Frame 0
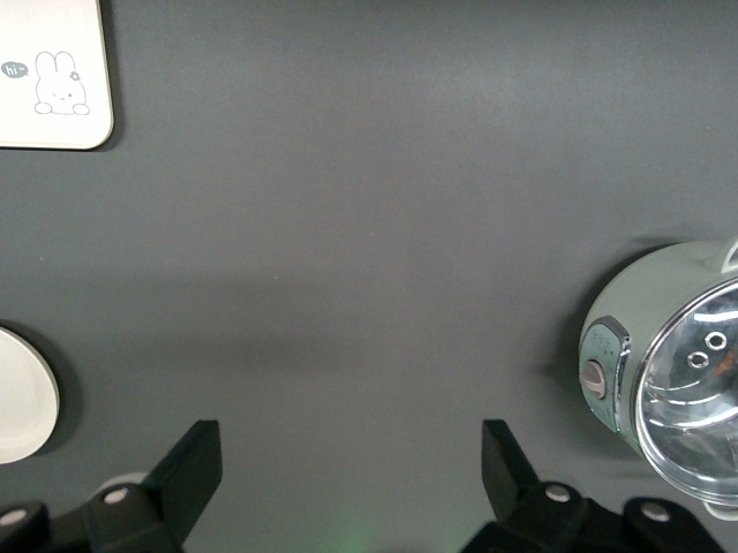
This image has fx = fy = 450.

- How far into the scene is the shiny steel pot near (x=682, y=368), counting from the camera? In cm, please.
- 49.4 centimeters.
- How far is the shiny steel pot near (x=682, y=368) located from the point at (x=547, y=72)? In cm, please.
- 35.8 centimeters.
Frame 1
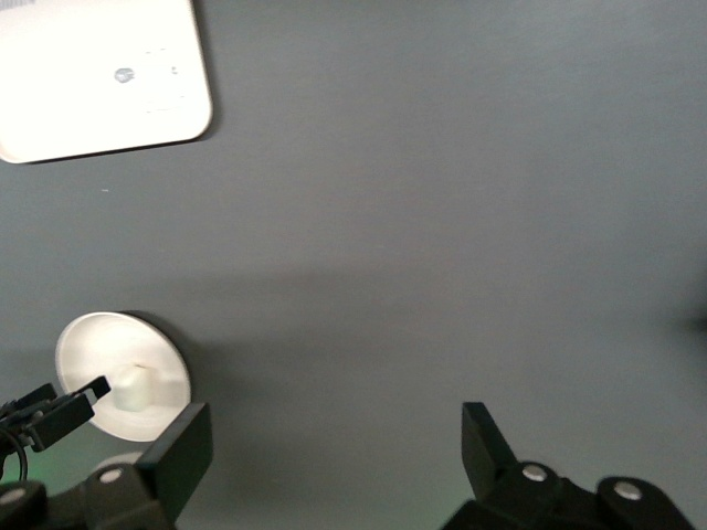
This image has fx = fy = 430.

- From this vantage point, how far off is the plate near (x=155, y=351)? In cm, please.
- 57.5 centimeters.
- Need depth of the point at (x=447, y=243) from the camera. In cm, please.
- 47.0 centimeters.
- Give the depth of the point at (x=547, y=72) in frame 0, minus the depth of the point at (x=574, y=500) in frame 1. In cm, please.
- 36.5 centimeters.
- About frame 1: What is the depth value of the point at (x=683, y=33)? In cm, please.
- 37.9 centimeters.
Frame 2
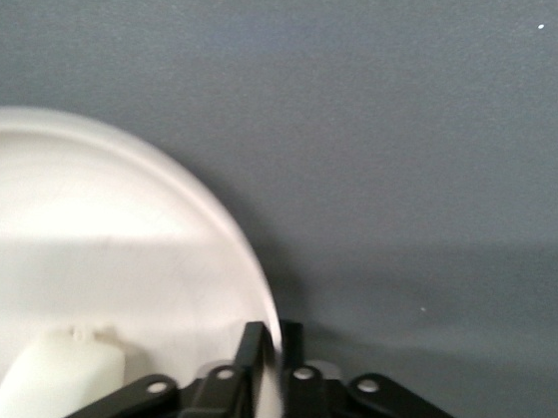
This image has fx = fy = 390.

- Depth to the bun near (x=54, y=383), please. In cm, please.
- 14.2 centimeters.
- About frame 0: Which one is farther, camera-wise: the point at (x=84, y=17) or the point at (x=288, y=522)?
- The point at (x=288, y=522).
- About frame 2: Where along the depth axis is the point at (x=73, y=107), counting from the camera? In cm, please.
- 16.2 centimeters.
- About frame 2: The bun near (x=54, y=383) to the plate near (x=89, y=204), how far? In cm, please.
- 6.8 centimeters.
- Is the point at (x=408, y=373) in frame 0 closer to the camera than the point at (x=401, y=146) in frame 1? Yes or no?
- No.
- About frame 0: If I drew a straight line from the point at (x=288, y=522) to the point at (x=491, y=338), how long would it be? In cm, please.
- 38.6 centimeters.
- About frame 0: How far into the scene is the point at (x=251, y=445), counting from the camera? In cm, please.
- 59.1 centimeters.
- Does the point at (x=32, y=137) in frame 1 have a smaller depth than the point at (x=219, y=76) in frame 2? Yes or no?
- No.
